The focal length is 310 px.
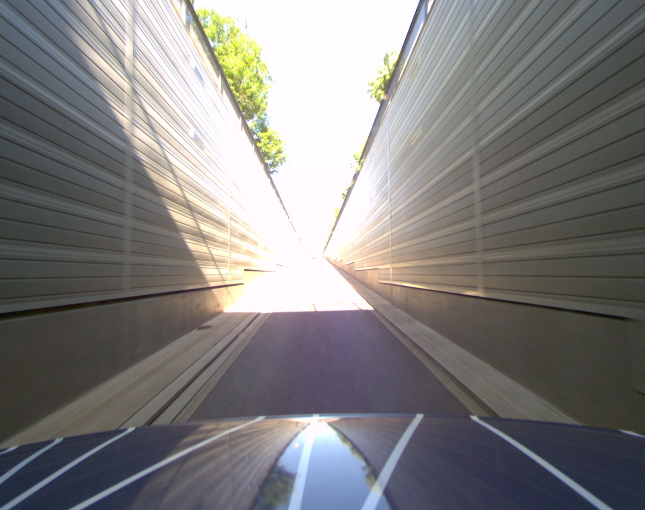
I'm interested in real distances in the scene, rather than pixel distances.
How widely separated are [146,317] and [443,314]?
4961 millimetres

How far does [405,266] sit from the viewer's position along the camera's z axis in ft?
25.5

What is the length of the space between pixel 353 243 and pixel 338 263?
13.1 m

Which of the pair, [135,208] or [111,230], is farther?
[135,208]

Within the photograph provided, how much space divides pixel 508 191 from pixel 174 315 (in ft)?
18.3

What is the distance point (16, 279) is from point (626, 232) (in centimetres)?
491

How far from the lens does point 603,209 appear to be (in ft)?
7.88

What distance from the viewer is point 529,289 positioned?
10.6 feet

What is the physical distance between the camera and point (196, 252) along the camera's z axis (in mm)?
6660

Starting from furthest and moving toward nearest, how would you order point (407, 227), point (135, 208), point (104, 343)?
point (407, 227)
point (135, 208)
point (104, 343)

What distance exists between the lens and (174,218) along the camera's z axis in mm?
5668

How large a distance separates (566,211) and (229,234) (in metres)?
8.08

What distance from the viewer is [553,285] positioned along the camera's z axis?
2.91m

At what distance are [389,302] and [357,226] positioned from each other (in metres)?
7.71

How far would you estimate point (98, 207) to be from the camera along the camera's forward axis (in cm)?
368

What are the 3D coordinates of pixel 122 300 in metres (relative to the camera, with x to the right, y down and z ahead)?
(-2.74, 0.63, 4.13)

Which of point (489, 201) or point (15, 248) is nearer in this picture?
point (15, 248)

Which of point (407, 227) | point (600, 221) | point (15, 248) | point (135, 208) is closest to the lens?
point (600, 221)

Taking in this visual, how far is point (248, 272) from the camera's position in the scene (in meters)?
12.3

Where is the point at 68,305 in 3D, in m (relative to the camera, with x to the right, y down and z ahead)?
(-2.71, 0.54, 3.21)

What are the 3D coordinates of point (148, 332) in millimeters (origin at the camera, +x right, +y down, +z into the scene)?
(-2718, 1218, 4713)

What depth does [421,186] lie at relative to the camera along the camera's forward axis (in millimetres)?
6479

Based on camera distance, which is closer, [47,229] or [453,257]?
[47,229]
